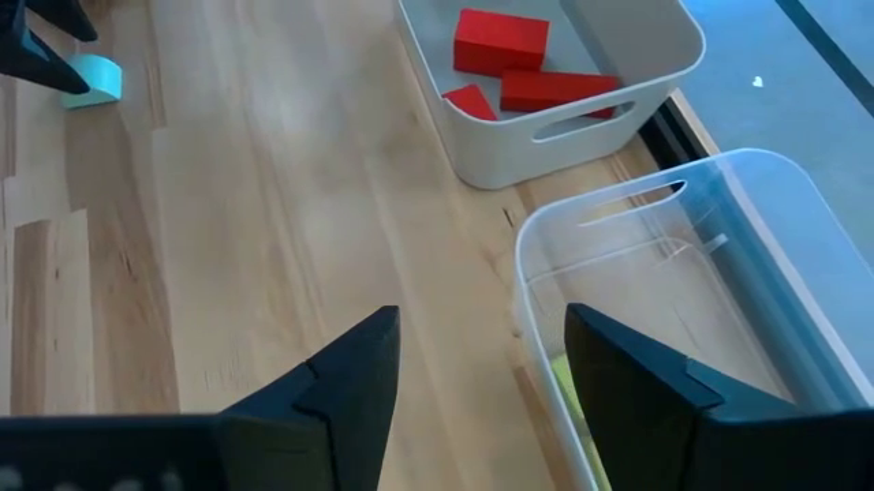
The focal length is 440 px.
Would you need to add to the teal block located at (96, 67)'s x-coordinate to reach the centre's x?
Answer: yes
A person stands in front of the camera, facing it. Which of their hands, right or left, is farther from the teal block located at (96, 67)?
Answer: left
